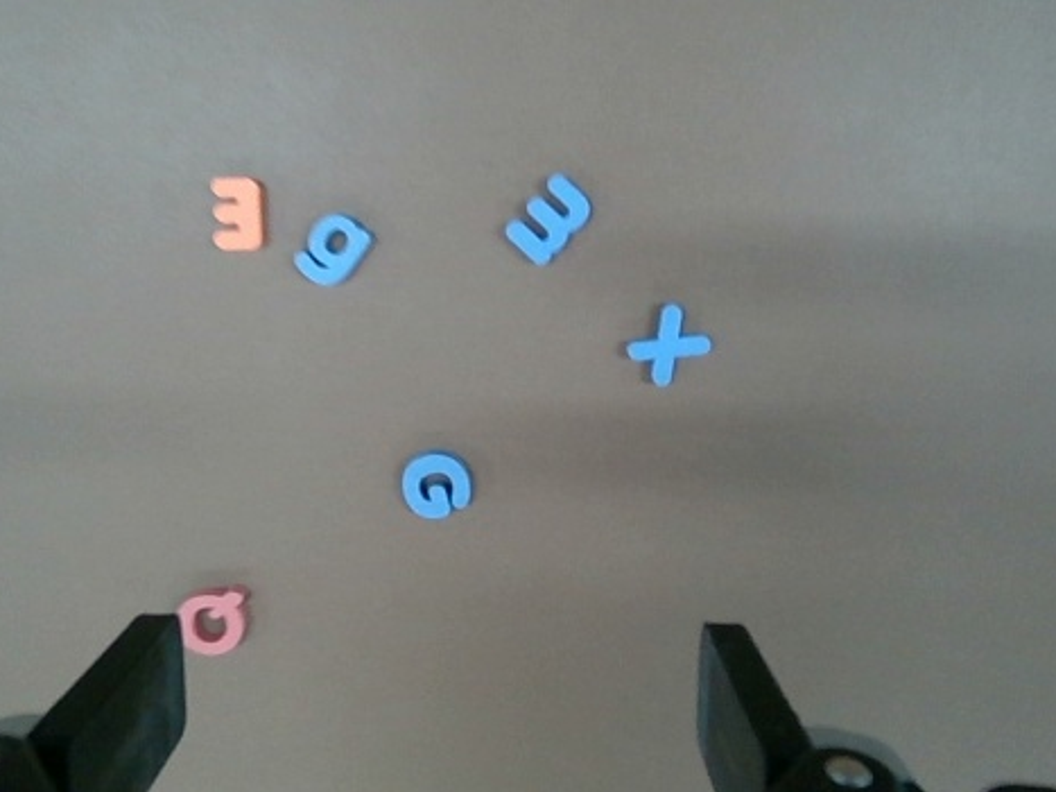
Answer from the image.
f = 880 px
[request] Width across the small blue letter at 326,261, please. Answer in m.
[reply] Around 0.025 metres, I'd say.
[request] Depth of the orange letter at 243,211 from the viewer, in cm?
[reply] 39.4 centimetres, roughly.
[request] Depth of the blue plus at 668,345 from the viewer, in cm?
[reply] 40.4 centimetres, roughly.
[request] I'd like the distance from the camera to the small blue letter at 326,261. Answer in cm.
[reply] It's roughly 39.7 centimetres from the lens.
